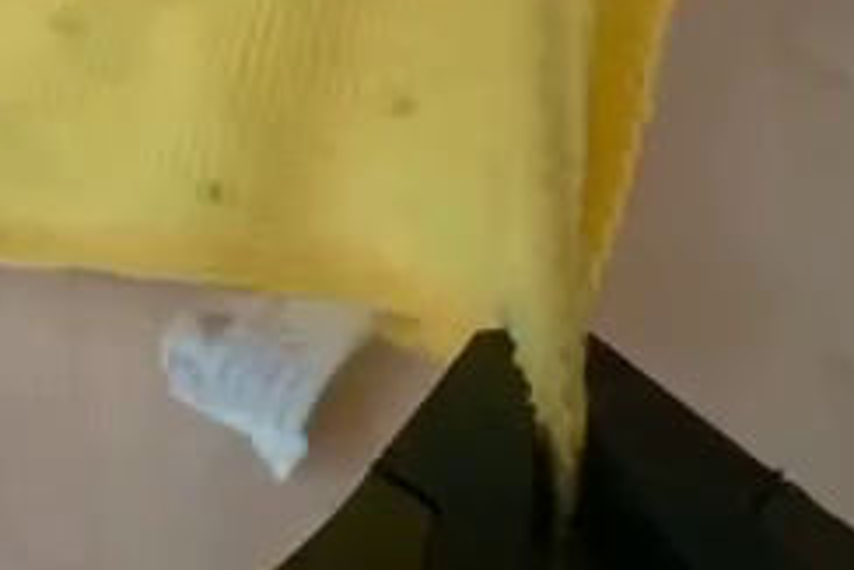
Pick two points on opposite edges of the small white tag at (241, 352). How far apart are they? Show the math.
Real span ≈ 2.2 cm
Endpoints: (176, 318), (321, 395)
Span in pixels = √((321 - 176)² + (395 - 318)²) = 164 px
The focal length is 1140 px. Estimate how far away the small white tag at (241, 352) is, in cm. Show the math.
Distance from the camera = focal length · real span / span in pixels = 1140 · 2.2 / 164 = 15.3 cm
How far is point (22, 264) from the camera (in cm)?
15.2
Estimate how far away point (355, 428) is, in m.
0.145
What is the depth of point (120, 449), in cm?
15.1
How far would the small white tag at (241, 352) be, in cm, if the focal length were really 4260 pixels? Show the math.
Distance from the camera = focal length · real span / span in pixels = 4260 · 2.2 / 164 = 57.1 cm
